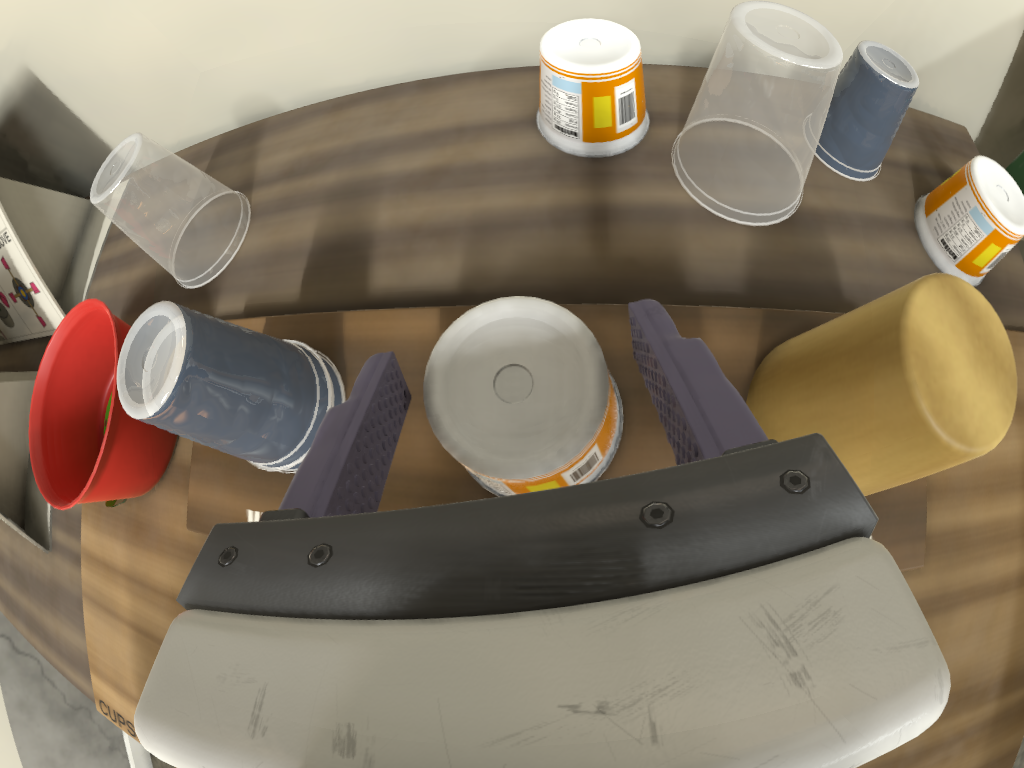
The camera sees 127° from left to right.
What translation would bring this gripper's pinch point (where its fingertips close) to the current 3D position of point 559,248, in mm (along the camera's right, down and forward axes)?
(27, -68, 106)

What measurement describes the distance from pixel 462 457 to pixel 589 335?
2.16 inches

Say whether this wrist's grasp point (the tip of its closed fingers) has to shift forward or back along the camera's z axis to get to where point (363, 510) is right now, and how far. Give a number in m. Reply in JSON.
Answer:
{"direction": "back", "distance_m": 0.044}

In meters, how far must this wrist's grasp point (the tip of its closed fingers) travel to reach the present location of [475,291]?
0.12

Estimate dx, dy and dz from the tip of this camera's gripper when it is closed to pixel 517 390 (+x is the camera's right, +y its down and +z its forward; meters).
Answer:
(0.001, 0.013, -0.008)

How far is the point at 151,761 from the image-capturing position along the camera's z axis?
35.36 inches

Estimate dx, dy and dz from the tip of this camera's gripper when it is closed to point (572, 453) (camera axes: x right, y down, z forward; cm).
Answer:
(1.7, 3.1, -1.7)

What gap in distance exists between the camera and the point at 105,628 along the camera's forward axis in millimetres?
238

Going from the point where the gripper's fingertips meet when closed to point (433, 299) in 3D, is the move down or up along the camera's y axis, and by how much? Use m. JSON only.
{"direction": "up", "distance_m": 0.039}

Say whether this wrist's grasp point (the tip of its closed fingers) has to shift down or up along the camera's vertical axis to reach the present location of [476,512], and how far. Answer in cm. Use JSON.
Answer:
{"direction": "down", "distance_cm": 3.0}

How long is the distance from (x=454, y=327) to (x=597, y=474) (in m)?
0.09

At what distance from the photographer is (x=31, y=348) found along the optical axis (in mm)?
355

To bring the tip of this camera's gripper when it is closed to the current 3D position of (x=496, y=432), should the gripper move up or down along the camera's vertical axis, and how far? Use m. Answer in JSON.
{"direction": "down", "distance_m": 0.026}

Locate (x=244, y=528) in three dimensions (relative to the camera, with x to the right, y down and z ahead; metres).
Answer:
(-0.049, 0.027, 0.072)

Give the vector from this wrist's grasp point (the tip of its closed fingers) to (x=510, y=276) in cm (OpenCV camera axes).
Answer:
(-0.1, -5.1, 10.7)

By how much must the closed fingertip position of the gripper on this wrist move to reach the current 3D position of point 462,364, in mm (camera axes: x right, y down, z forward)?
(-17, 4, -4)

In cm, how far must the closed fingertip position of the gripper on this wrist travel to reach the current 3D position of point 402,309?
10.2

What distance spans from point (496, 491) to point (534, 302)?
0.306 feet

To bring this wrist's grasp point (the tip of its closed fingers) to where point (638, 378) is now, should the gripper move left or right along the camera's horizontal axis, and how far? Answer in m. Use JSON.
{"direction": "right", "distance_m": 0.057}

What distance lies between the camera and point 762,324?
20.0 cm
